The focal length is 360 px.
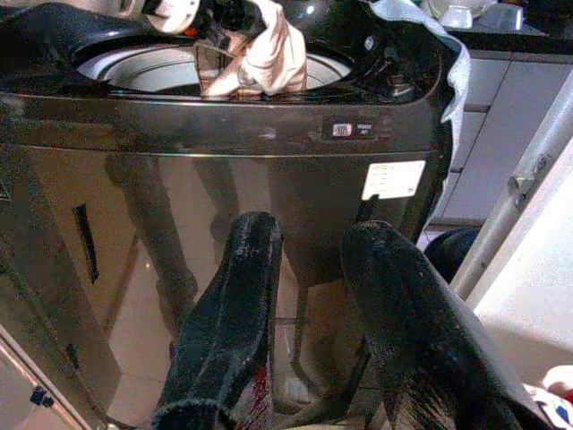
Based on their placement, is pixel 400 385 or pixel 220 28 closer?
pixel 400 385

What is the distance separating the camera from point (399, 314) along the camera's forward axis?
0.067 meters

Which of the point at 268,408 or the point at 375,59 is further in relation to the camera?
the point at 375,59

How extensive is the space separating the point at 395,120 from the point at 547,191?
0.141 meters

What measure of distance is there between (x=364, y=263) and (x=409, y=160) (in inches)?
11.58

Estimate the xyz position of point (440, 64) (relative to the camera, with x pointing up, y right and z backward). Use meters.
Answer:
(0.136, 0.145, -0.334)

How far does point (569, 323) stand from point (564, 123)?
0.171 meters

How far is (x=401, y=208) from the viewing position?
1.262 ft

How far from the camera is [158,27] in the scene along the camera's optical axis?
0.304 m

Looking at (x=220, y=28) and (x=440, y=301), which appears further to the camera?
(x=220, y=28)

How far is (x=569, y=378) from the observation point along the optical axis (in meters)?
0.307

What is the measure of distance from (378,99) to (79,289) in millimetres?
430

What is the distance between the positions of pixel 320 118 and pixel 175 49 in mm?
455

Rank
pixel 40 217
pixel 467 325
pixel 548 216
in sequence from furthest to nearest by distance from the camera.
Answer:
1. pixel 40 217
2. pixel 548 216
3. pixel 467 325

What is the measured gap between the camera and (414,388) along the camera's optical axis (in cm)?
6.3

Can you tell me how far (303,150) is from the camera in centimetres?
34.2

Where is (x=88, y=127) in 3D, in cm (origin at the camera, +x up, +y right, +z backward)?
(7.7, -18.1, -33.1)

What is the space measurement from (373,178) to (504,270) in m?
0.155

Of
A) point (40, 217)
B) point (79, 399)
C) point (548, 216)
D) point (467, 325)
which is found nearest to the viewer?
point (467, 325)

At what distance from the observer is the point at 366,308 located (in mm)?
82

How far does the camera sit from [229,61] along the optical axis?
37.7cm

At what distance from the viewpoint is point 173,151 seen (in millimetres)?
341

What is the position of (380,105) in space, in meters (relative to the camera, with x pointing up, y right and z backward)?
(0.097, 0.088, -0.331)
